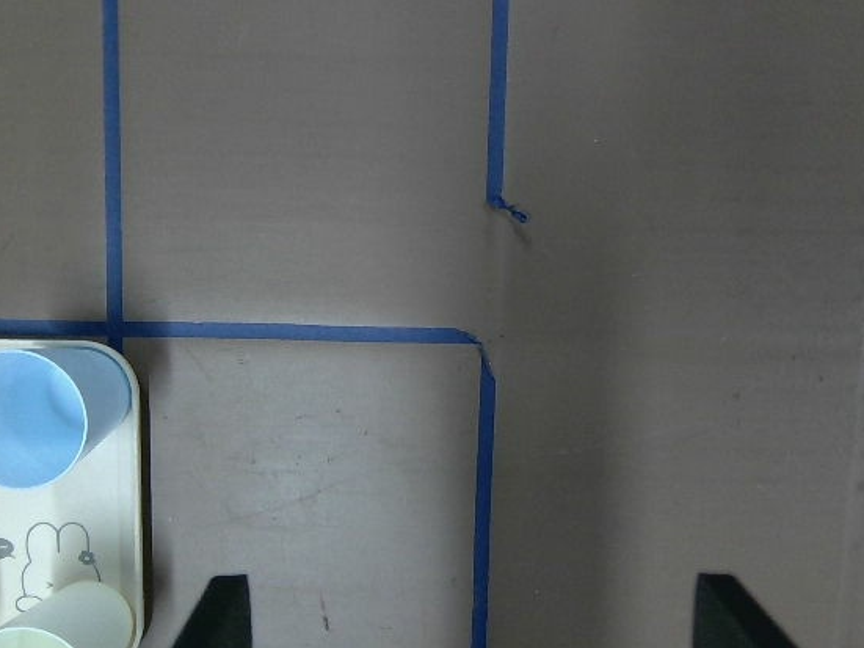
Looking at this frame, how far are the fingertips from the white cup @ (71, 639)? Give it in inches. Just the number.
13.6
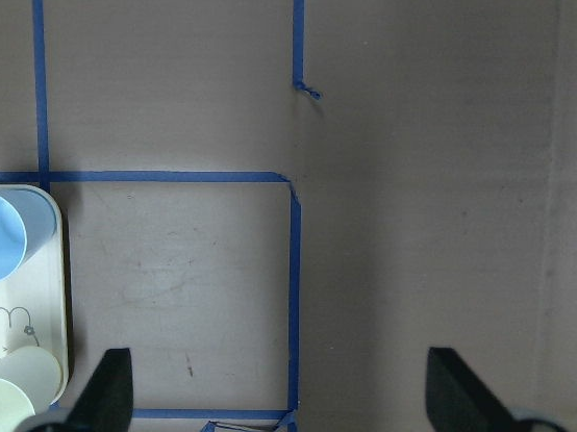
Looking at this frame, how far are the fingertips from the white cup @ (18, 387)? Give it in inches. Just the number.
13.0
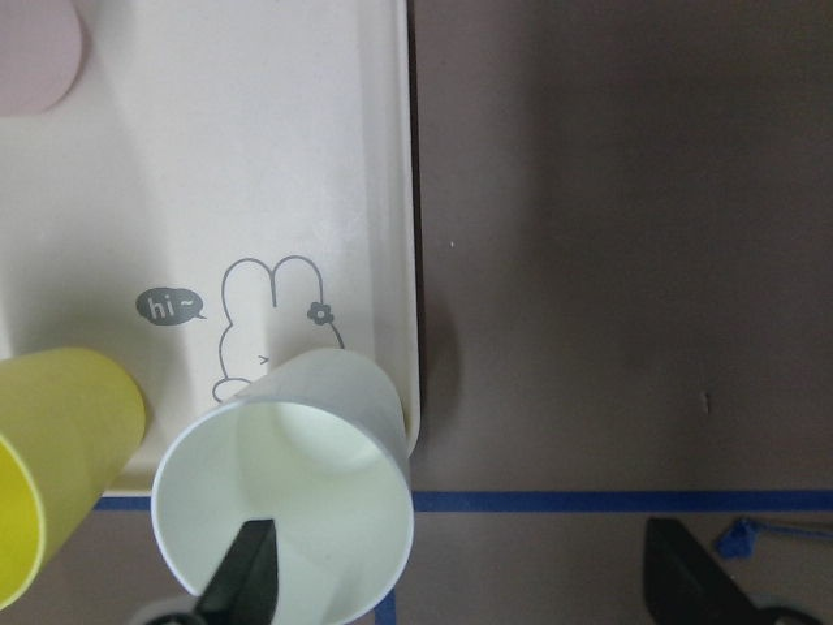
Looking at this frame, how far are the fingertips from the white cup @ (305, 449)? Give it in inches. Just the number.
4.7
